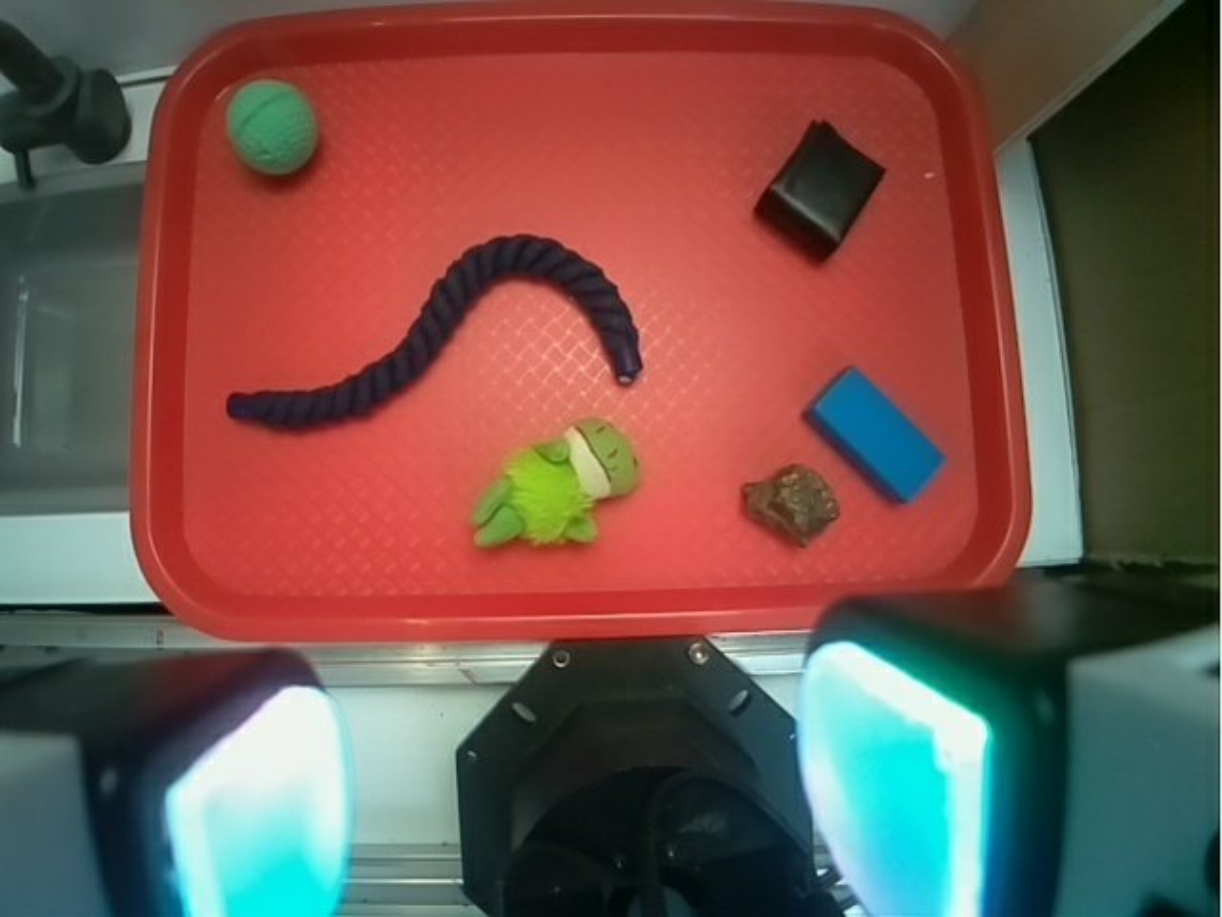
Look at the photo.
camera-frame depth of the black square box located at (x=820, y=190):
10.8 inches
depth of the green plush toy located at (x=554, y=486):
10.1 inches
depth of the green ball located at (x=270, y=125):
10.7 inches
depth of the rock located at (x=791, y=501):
10.1 inches
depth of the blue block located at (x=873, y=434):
10.7 inches
